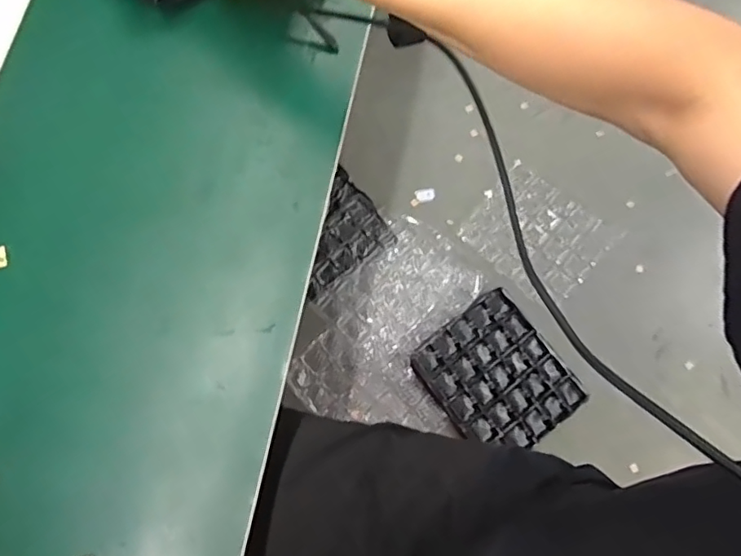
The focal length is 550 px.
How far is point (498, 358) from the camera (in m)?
1.090
